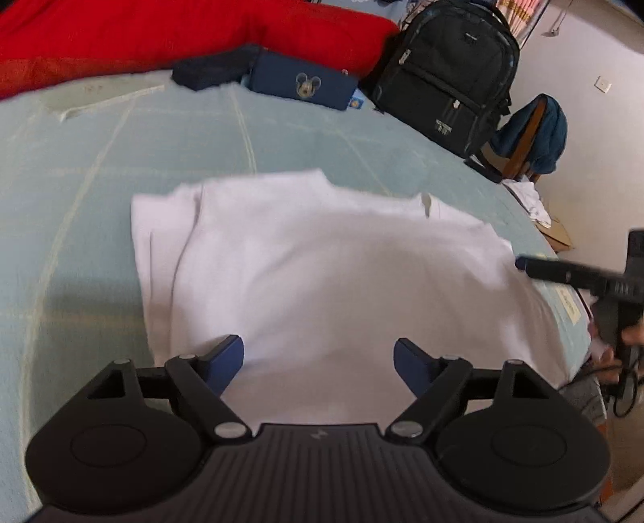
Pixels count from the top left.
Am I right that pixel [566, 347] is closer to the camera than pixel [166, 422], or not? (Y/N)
N
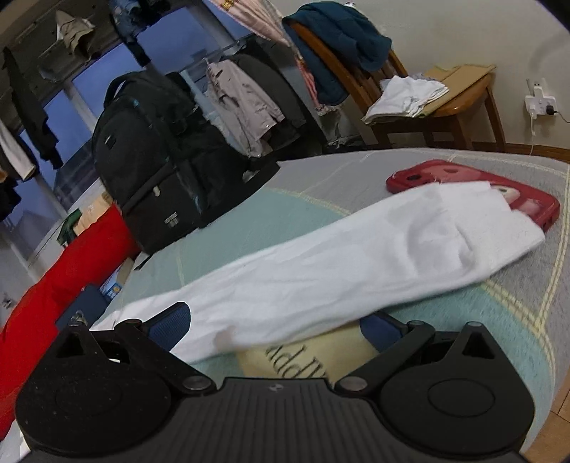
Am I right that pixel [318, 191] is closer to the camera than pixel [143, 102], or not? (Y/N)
Y
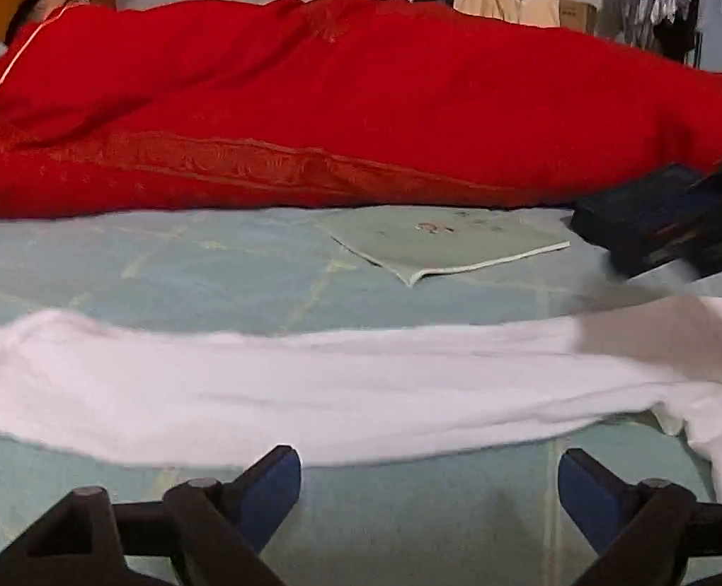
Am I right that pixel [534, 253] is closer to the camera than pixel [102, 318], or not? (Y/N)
N
